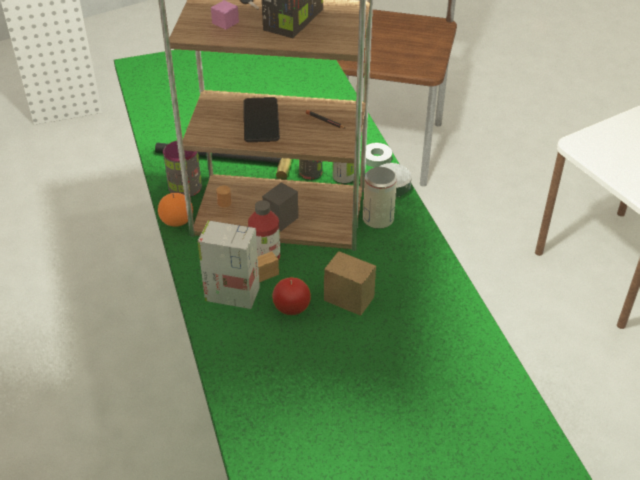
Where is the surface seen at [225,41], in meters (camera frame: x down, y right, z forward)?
(-0.349, -0.166, 1.577)

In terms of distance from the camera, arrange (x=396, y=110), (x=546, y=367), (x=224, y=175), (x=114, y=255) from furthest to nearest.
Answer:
1. (x=396, y=110)
2. (x=114, y=255)
3. (x=546, y=367)
4. (x=224, y=175)

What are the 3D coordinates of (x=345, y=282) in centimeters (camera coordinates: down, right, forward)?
(8.0, 4.8, 168.7)

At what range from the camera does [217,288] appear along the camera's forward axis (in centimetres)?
172.0

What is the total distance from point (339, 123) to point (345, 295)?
0.340 meters

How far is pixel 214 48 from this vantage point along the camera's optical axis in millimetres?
1571

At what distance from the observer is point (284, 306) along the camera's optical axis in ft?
5.540

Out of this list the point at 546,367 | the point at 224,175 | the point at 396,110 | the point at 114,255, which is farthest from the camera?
the point at 396,110

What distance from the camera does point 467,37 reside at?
158.82 inches

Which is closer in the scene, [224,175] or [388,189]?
[388,189]

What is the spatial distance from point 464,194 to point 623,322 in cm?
76.2

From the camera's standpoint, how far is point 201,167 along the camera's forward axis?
2058mm

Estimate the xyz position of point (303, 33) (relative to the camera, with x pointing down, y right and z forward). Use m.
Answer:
(-0.368, -0.029, 1.597)

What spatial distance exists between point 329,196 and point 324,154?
26.5 cm

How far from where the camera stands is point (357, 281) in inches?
65.79

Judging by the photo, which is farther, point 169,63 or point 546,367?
point 546,367

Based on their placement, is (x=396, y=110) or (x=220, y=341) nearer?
(x=220, y=341)

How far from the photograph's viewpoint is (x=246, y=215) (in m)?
1.919

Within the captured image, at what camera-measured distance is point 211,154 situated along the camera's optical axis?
2063 millimetres

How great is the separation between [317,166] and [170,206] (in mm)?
347

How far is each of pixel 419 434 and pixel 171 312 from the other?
144.7 centimetres

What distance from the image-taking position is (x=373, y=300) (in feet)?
5.760

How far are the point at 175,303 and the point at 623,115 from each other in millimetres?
1530
